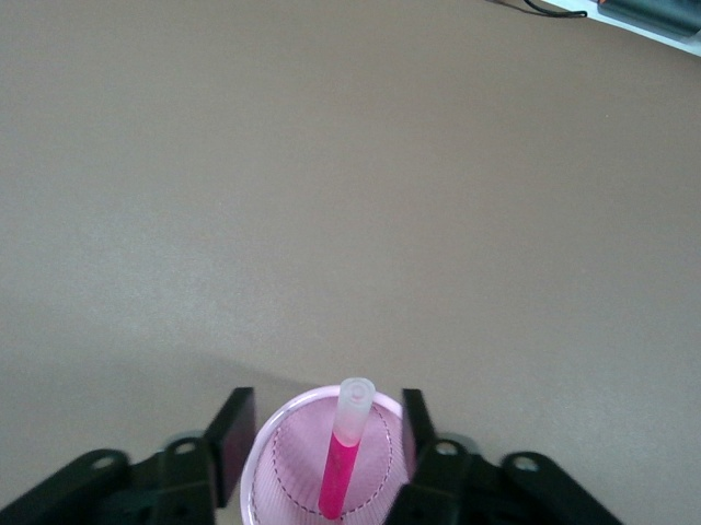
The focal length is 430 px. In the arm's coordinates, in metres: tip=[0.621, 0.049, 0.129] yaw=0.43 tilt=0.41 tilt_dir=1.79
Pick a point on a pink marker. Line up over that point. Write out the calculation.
Pink marker: pixel (356, 394)
Spot straight below the gripper: (322, 418)
Gap right in the image: about 0.013 m
Gap up in the image: about 0.013 m
Image right, in the arm's axes = (cos(yaw), sin(yaw)) = (cos(0.43), sin(0.43)) = (0.909, 0.417)
Image up, in the arm's axes = (-sin(yaw), cos(yaw)) = (-0.417, 0.909)
Move = gap right * image right + gap up * image up = 0.013 * (0.909, 0.417) + 0.013 * (-0.417, 0.909) = (0.006, 0.017) m
Target = tip + move = (0.621, 0.049) + (0.006, 0.017) = (0.627, 0.066) m
Length of the move = sqrt(0.006^2 + 0.017^2) = 0.018 m
Lined up before moving (within 0.02 m)? 0.018 < 0.02, so yes
